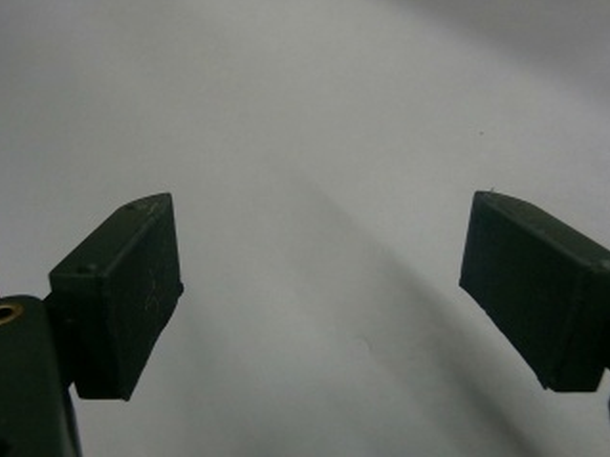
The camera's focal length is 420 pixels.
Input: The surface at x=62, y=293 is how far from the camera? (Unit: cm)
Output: About 6.8 cm.
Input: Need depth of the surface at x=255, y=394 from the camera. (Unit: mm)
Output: It's roughly 134 mm from the lens.
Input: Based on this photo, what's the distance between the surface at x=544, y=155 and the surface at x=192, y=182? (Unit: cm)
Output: 13.6 cm or so.
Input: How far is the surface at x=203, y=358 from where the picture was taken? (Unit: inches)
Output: Estimated at 5.7 in.
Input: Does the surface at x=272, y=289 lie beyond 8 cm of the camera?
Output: Yes.
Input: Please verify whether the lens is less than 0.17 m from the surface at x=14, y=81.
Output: No.
